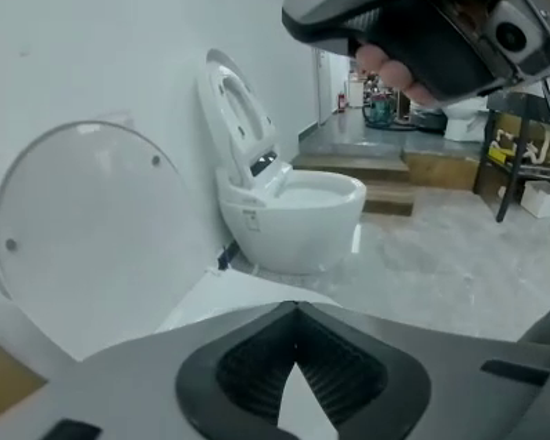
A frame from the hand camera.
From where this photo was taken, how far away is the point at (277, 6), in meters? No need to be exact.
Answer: 1.18 meters or so.
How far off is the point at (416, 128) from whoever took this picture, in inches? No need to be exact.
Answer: It's about 82 inches away.
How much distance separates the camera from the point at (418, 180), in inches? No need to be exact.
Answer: 60 inches.
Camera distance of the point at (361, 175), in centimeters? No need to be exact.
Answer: 156 centimeters.
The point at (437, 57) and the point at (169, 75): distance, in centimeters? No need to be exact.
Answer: ~86 centimeters
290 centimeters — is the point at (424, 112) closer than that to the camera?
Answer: Yes.
